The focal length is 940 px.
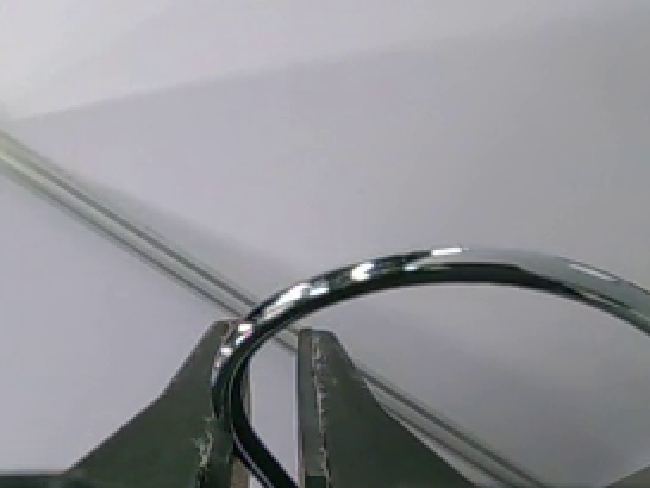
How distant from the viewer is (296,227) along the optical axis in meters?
1.08

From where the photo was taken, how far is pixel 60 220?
1.16 meters

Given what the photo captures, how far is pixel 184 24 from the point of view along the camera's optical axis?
941 millimetres

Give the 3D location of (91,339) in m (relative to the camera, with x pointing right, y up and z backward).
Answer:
(-0.279, -0.113, -1.104)

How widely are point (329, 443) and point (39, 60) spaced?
40.53 inches

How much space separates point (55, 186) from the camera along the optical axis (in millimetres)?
1150

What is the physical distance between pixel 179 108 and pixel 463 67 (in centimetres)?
32.6

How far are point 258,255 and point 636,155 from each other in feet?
1.54

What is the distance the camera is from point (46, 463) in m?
1.01

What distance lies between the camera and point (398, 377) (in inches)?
47.36

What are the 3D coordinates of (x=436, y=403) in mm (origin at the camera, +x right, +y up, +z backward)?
(143, -206, -1209)

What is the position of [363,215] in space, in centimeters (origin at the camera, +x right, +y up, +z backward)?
(4.1, 3.2, -103.4)

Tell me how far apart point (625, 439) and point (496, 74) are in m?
0.52

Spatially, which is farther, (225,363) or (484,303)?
(484,303)

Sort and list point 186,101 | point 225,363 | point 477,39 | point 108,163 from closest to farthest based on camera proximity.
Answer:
point 225,363, point 477,39, point 186,101, point 108,163

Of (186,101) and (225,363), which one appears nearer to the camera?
(225,363)

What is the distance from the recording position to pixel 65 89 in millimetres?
1059

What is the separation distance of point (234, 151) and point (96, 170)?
0.21 m

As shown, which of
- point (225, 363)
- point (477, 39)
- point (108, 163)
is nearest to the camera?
point (225, 363)

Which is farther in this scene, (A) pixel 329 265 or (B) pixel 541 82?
(A) pixel 329 265

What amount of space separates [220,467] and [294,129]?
905 millimetres

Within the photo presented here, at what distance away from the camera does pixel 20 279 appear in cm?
110.4

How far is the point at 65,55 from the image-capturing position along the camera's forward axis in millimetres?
1025
